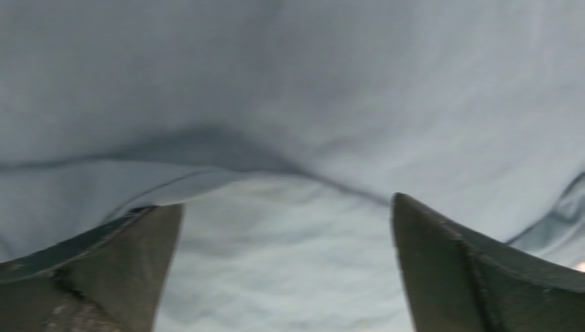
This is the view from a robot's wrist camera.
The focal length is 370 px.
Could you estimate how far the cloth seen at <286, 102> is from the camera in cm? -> Roughly 15.3 cm.
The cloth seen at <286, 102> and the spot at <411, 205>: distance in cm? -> Best guess: 6.5 cm.
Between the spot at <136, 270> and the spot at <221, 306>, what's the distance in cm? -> About 12.8 cm apart.
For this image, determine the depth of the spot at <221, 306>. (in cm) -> Estimated at 22.1 cm.
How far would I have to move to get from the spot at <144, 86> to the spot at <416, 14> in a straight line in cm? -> Just about 11.4 cm.
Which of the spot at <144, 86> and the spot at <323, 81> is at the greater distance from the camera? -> It would be the spot at <323, 81>.
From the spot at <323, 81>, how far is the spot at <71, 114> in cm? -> Around 9.5 cm.
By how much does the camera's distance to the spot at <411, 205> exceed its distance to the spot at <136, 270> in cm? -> The gap is 2.3 cm.
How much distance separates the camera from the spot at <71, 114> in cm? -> 12.0 cm.
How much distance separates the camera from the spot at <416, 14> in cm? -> Depth: 15.4 cm.
